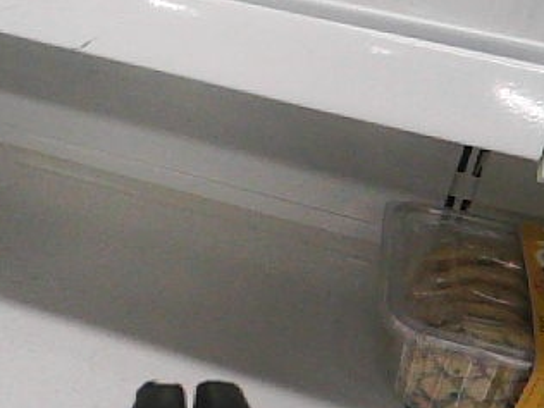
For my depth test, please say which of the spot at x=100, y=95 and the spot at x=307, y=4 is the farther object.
the spot at x=100, y=95
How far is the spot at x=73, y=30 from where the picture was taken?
29.6 centimeters
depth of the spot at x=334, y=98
28.2 centimeters
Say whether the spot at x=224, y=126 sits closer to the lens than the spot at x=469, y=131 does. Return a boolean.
false
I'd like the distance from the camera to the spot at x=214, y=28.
28.5 centimeters
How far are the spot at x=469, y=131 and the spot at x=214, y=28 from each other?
8.9 centimeters
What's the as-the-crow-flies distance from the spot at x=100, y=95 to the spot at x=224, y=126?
11.1 centimeters
